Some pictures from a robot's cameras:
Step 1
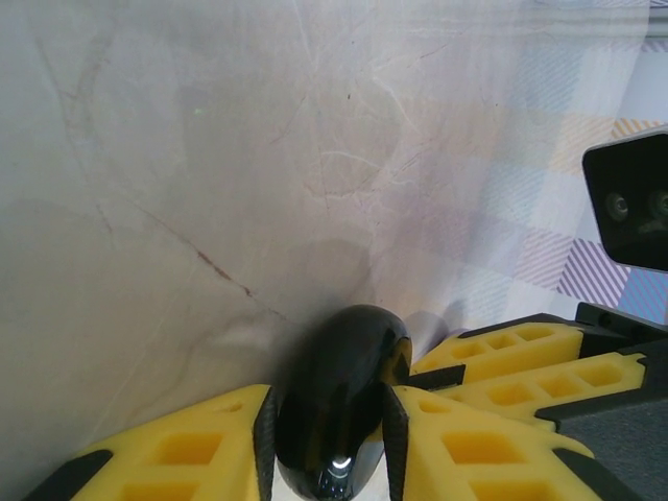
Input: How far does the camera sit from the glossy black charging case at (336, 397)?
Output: 0.085 m
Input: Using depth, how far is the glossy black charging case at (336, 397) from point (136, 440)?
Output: 0.038 m
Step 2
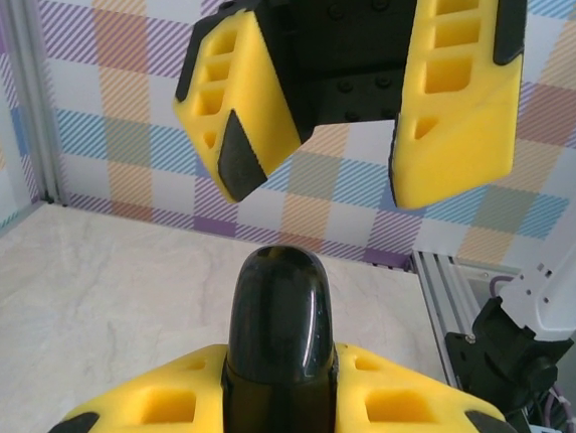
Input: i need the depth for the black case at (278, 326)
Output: 0.067 m
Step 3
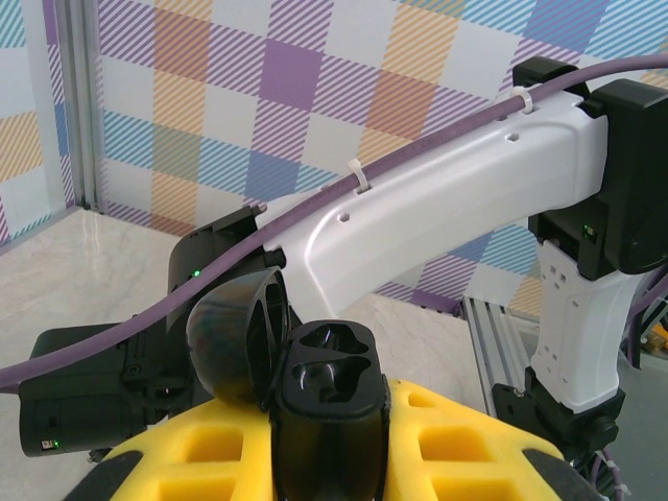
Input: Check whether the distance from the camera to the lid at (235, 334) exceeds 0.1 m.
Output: no
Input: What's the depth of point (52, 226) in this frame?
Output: 0.656 m
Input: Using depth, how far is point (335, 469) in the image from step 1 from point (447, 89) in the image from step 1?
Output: 0.109 m
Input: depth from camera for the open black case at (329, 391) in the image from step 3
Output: 0.081 m
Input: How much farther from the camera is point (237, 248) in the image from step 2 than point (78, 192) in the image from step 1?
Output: 0.652 m
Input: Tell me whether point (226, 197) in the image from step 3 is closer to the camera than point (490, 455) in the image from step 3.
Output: no
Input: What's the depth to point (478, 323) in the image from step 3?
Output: 0.705 m
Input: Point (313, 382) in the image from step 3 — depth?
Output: 0.080 m
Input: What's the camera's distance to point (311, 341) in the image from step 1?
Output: 0.098 m
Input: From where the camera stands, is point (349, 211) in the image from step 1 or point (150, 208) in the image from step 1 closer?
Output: point (150, 208) in the image from step 1
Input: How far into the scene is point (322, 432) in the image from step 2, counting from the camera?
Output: 0.067 m
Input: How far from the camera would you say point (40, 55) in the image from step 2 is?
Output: 0.658 m
